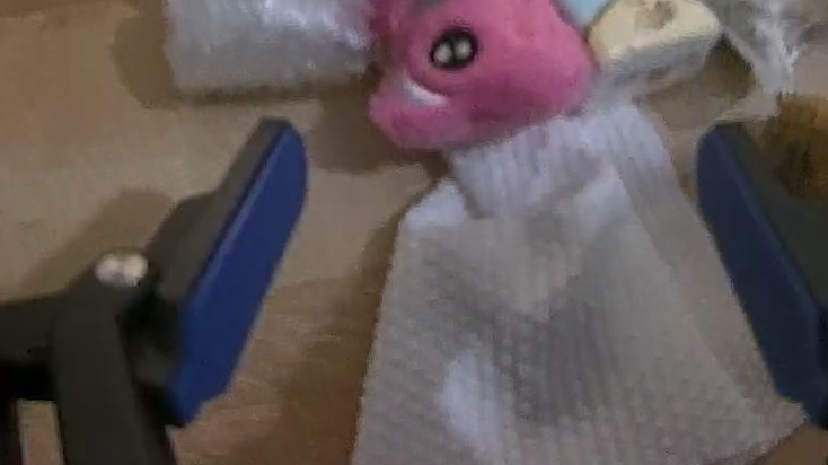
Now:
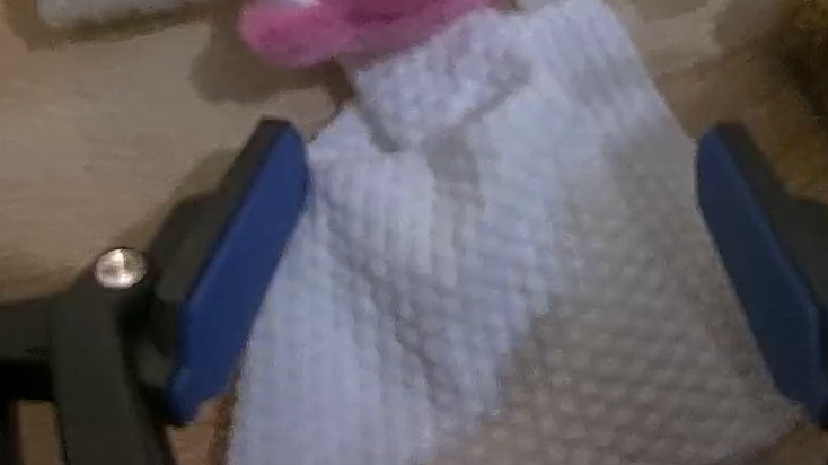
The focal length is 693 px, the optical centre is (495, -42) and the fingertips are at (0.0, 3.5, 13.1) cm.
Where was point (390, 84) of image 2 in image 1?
[484, 166]
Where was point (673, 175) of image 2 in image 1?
[696, 248]
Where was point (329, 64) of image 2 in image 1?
[436, 148]
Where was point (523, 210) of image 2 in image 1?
[591, 269]
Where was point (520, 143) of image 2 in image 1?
[593, 219]
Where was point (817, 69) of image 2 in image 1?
[797, 180]
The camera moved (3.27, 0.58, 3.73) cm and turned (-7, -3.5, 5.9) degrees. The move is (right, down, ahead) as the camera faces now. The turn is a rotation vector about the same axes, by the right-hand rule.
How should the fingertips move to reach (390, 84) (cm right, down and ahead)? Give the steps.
Match in image 1: (484, 166)
Lens distortion: small
Corrected for the turn = (484, 166) rotated by (7, 3.5, -5.9) degrees = (543, 75)
Parallax in x = 543 - 390 = 153 px
Pixels from centre = 543 - 495 = 48 px
Depth = (focal length × move right - pixels from centre × move ahead) / parallax = (693 × 3.27 - 48 × 3.73) / 153 = (2266.11 - 179.04) / 153 = 2087.07 / 153 = 13.6 cm
Right of the camera = (x - centre x) × depth / focal length = (390 - 495) × 13.6 / 693 = -2.1 cm
Down from the camera = (y - centre y) × depth / focal length = (84 - (-42)) × 13.6 / 693 = 2.5 cm
Offset = (right, down, depth) - fingertips = (-2.1, 2.5, 13.6) - (0.0, 3.5, 13.1) = (-2.1, -1.0, 0.5) cm
Is that point where the fingertips would close? maybe
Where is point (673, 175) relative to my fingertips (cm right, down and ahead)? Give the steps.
Match in image 1: (696, 248)
Lens distortion: too large to triangulate
Depth ≈ 13.2 cm
Right of the camera ≈ 3.6 cm
Down from the camera ≈ 4.4 cm
Offset = (right, down, depth) - fingertips = (3.6, 4.4, 13.2) - (0.0, 3.5, 13.1) = (3.6, 0.9, 0.1) cm
Is that point where the fingertips would close? maybe
